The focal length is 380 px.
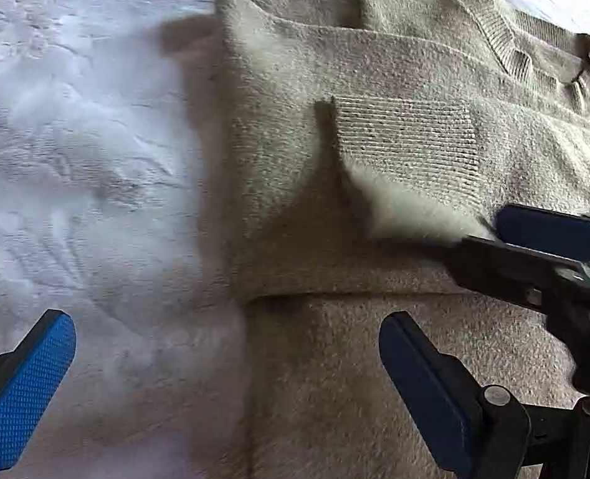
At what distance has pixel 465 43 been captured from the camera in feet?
0.641

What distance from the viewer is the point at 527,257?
0.115 metres

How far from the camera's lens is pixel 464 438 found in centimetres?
6.7

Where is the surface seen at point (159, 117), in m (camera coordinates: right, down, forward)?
(-0.060, -0.055, 0.160)

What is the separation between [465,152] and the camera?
0.176m

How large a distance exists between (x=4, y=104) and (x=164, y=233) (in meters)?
0.111

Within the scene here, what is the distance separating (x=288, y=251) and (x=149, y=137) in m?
0.079

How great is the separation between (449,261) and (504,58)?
0.159 m

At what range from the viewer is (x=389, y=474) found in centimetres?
12.3

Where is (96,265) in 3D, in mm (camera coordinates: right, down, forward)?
(-75, 11, 134)

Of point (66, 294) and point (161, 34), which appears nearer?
point (66, 294)

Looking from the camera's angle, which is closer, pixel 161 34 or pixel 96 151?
pixel 96 151

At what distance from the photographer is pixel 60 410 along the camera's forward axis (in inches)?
4.37

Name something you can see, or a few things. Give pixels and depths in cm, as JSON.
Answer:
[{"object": "grey sweater", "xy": [397, 129], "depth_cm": 17.2}]

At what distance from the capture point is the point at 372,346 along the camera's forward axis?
139 mm

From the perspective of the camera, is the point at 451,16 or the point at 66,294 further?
the point at 451,16

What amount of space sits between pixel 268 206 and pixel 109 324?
0.076 meters

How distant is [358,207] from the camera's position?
5.99 inches
